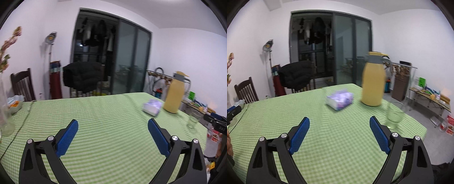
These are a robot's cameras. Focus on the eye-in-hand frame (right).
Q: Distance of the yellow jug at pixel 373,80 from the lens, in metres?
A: It's about 0.447 m away.
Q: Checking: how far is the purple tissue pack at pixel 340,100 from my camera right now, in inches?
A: I'd estimate 18.3 in.
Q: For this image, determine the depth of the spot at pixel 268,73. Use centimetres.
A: It's roughly 135.8 cm from the lens.
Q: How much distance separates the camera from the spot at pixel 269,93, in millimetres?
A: Roughly 1463 mm.
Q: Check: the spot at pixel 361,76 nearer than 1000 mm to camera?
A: no
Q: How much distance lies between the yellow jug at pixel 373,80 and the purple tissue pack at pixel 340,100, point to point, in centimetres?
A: ~21.2 cm
